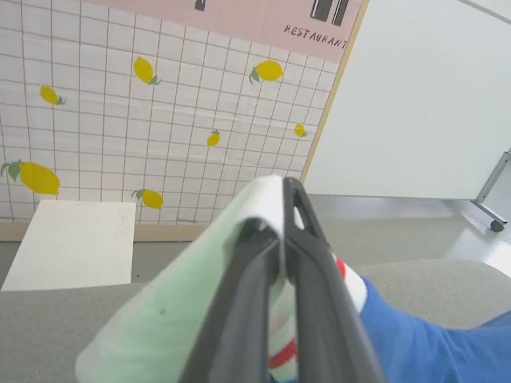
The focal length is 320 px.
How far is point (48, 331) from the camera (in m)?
0.31
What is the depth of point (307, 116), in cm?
89.3
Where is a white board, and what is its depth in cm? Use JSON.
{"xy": [450, 73], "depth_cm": 117.6}
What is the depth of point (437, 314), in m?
0.48
